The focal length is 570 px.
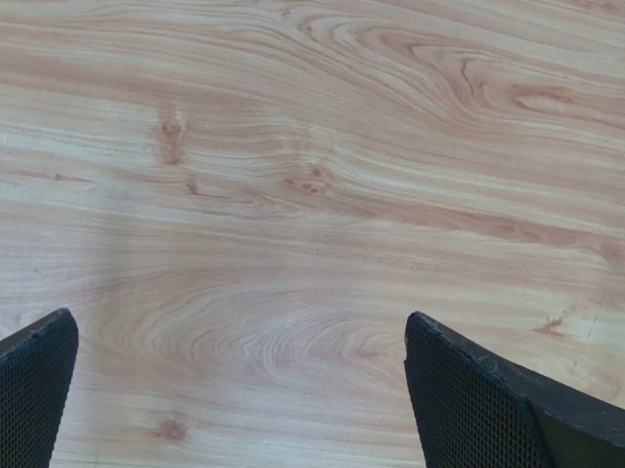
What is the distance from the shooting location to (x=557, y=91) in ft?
1.406

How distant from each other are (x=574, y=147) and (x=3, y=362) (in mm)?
416

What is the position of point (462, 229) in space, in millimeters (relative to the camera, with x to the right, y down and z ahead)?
(97, -2, 392)

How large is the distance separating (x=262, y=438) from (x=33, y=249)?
0.562 ft

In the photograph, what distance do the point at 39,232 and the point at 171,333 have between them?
0.093 meters

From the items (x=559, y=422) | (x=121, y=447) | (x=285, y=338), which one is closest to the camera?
(x=559, y=422)

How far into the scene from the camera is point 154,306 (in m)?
0.319

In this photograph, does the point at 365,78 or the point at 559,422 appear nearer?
the point at 559,422

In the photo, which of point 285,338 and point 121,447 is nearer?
point 121,447

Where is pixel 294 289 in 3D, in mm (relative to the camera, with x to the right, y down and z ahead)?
(-12, 34, 349)

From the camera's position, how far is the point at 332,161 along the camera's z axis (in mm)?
365

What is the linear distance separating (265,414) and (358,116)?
0.641 ft

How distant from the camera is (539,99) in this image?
0.423 meters

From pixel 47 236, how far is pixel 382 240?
20.4 centimetres

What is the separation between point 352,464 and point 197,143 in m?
0.218

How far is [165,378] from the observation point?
31.7 centimetres

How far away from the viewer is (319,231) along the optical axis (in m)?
0.358

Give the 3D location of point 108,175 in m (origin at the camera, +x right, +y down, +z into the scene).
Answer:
(-0.118, -0.034, 0.317)

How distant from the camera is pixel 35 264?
29.9 cm

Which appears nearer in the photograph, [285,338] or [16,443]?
[16,443]

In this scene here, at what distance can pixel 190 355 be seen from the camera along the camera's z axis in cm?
32.3

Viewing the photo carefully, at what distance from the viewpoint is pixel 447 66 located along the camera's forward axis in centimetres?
40.0

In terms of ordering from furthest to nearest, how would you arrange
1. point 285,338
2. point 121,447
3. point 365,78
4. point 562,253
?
point 562,253 → point 365,78 → point 285,338 → point 121,447
